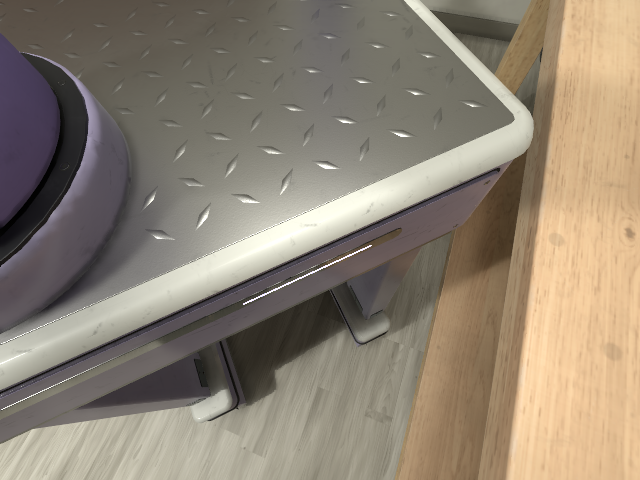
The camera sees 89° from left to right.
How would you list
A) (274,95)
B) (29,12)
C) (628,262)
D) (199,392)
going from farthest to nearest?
(199,392), (29,12), (628,262), (274,95)

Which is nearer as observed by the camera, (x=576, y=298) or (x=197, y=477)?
(x=576, y=298)

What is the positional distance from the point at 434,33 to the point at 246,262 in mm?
229

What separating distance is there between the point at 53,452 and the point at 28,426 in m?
1.06

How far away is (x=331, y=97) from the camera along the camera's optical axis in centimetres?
23.6

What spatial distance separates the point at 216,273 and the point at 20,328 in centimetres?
10.9

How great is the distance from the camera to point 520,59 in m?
0.89

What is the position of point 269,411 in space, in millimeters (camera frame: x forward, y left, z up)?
(1009, 155, -527)

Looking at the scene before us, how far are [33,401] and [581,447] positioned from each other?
0.36 metres

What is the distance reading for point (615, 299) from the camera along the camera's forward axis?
25.5 cm

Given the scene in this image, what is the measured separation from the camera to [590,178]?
0.30m

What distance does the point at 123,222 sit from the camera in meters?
0.20

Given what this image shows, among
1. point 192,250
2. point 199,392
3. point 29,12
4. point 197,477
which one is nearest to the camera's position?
point 192,250

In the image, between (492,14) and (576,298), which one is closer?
(576,298)

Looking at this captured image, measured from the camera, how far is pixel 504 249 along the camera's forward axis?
0.92 meters

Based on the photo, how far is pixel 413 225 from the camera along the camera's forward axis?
250 millimetres

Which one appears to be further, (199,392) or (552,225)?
(199,392)

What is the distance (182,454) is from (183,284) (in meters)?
1.05

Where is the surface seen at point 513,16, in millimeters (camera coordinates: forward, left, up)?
(1507, -888, 1026)

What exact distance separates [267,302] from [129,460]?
1082 mm

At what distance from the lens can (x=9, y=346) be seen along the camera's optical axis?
17.8 centimetres

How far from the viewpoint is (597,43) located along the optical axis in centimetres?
36.7

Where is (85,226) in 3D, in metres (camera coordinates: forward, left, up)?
(0.180, 0.129, 0.007)
